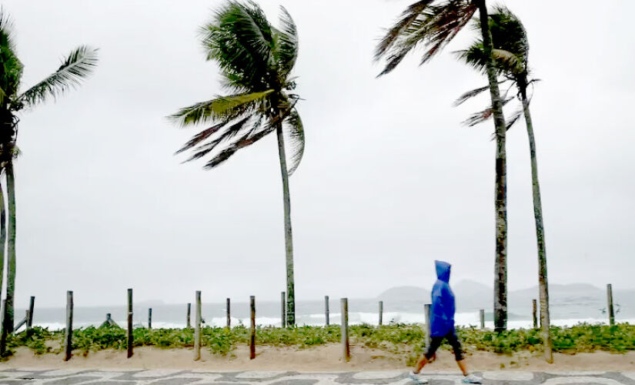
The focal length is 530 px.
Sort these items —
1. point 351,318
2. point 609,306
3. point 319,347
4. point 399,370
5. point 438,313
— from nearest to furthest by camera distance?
point 438,313 → point 399,370 → point 319,347 → point 609,306 → point 351,318

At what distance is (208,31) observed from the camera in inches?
693

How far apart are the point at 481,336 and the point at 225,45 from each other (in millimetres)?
12108

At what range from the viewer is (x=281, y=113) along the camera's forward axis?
56.3 ft

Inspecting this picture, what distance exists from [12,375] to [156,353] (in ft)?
9.26

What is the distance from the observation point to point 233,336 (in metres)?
12.5

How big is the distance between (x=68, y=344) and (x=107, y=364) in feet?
4.35

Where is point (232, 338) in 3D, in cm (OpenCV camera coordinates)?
(-198, 342, 1234)

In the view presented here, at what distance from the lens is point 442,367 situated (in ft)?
31.0

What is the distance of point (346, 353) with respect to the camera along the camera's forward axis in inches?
402

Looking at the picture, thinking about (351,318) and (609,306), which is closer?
(609,306)

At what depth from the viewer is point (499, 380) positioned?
8117 mm

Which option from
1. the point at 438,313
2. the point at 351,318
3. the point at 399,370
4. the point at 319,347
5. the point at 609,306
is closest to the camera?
the point at 438,313

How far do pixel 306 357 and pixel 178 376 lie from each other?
2.53 m

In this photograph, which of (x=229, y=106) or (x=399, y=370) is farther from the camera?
(x=229, y=106)

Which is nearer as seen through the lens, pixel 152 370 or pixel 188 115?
pixel 152 370

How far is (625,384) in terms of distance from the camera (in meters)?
7.58

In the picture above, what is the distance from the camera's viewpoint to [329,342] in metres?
11.6

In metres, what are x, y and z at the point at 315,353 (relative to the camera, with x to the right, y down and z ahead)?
(-0.03, 3.28, 10.78)

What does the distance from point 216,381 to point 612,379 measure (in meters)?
6.30

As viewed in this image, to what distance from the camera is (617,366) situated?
29.4ft

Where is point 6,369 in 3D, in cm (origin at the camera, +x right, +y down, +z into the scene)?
(-691, 393, 1172)

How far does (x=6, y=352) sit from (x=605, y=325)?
14.5m
